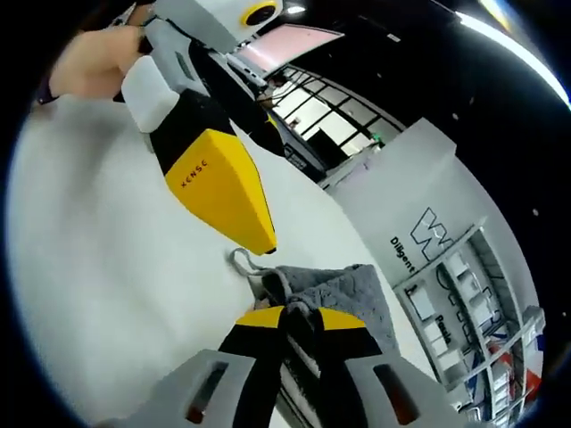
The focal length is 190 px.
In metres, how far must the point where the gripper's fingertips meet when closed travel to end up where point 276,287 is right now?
0.036

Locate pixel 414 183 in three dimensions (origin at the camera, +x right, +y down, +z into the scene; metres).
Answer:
(1.574, -0.528, 2.124)

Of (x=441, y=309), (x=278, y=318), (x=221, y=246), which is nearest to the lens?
(x=278, y=318)

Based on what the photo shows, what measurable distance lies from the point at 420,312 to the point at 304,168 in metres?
2.281

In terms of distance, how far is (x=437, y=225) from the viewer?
1.946 meters

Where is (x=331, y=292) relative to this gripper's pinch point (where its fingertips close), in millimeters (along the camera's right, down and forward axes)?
(19, 3, 23)

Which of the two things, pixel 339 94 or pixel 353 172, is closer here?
pixel 353 172

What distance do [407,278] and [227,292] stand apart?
2478mm

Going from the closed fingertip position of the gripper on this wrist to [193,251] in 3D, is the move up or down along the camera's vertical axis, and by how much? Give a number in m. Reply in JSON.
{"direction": "up", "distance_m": 0.034}

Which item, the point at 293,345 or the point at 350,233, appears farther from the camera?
the point at 350,233

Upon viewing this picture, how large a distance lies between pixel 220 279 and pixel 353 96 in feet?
14.929

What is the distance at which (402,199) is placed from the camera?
220.2 centimetres

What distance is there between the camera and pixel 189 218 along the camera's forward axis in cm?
14.2

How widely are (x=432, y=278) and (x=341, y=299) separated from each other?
247.1cm

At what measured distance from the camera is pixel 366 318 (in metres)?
0.148

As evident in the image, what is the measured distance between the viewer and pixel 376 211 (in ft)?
7.770

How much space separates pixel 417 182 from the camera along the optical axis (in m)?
2.108

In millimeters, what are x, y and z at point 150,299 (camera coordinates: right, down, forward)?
(-82, 43, 77)

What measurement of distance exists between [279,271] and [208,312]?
6.7 centimetres

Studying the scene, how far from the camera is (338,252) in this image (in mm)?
425

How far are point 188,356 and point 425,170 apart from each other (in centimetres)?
278.0

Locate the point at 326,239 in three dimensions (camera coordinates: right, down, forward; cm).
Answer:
(6.9, 3.7, 41.8)

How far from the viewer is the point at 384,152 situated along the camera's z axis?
2.322 m

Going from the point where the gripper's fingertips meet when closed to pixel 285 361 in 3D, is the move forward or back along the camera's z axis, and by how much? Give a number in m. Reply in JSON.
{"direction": "back", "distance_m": 0.023}

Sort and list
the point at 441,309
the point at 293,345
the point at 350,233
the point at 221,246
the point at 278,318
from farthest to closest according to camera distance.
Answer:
the point at 441,309
the point at 350,233
the point at 221,246
the point at 293,345
the point at 278,318

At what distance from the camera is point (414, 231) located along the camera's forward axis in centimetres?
210.7

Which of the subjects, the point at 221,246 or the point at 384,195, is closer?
the point at 221,246
